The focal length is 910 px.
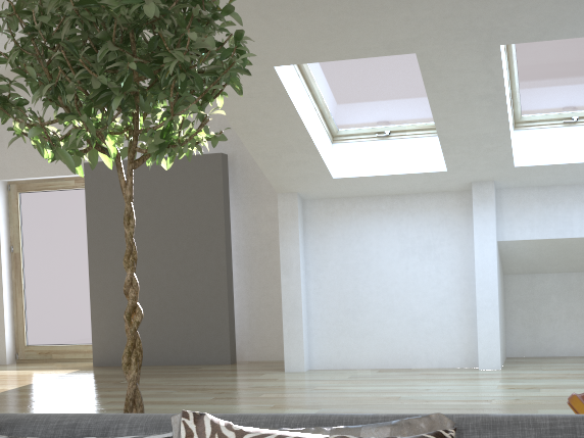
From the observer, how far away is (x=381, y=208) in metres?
8.63

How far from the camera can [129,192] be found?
2.63 m

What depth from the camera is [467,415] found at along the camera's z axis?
76.5 inches

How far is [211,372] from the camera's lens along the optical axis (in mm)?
8939

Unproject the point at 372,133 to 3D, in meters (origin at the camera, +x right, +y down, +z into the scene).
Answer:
(0.73, -0.77, 8.27)

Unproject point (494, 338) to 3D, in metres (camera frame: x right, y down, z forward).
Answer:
(1.84, 1.08, 8.11)

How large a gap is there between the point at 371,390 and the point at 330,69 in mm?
2607

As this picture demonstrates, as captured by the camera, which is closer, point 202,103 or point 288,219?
point 202,103

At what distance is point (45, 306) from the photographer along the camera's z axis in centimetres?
1079

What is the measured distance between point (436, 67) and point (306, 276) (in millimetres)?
2897

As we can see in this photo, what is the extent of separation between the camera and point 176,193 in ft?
32.2

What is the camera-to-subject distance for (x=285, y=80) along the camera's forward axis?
7.02 metres

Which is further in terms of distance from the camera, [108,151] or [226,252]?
[226,252]

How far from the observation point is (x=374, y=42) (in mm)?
6379

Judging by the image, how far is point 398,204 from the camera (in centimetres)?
858

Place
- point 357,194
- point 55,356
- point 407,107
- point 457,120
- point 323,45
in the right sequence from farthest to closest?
point 55,356 > point 357,194 > point 407,107 > point 457,120 > point 323,45

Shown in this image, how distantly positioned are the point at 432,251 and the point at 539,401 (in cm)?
251

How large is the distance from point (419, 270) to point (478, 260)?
1.97 ft

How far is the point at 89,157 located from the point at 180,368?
22.8 feet

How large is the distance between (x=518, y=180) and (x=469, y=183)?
440mm

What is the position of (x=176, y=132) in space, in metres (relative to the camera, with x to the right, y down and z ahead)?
(-0.32, -0.24, 2.54)

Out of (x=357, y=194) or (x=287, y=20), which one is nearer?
(x=287, y=20)

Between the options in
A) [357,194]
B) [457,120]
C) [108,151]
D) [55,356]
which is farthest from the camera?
[55,356]
